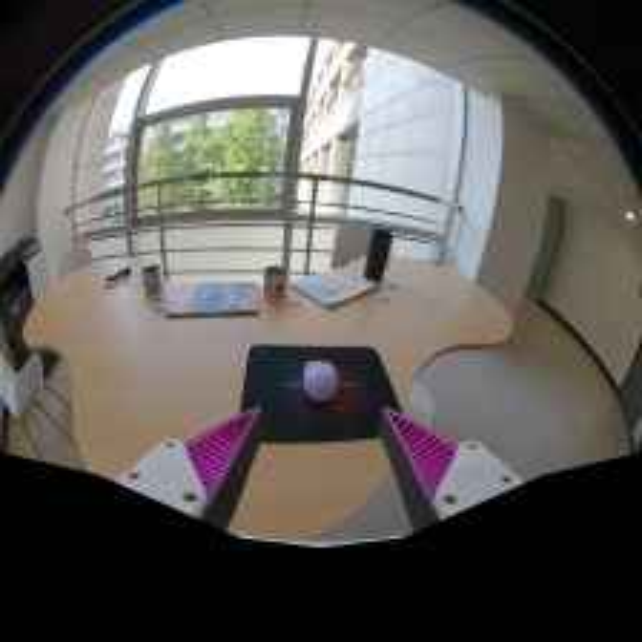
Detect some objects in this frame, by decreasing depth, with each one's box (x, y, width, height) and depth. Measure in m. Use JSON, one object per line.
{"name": "white chair", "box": [330, 224, 43, 45], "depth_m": 1.626}
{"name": "black cylindrical speaker", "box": [364, 229, 29, 52], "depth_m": 0.905}
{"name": "open magazine", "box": [289, 269, 89, 38], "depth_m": 0.883}
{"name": "tin can", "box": [264, 267, 25, 31], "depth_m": 0.724}
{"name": "open magazine", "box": [166, 284, 95, 34], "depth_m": 0.702}
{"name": "tin can", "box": [143, 264, 20, 37], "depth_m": 0.696}
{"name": "black mouse pad", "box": [241, 344, 160, 97], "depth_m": 0.496}
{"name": "white computer mouse", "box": [304, 361, 34, 40], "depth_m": 0.442}

